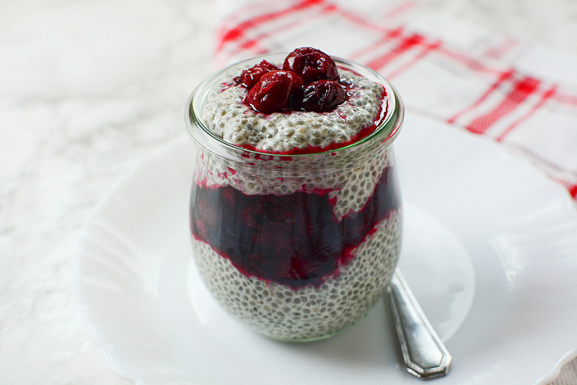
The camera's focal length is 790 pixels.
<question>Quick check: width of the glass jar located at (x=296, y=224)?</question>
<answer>roughly 0.066 meters</answer>
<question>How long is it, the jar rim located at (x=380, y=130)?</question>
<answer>roughly 0.069 meters</answer>
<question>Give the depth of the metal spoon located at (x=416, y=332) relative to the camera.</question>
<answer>roughly 0.270 meters</answer>
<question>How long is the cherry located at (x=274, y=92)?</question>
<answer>roughly 0.017 meters</answer>
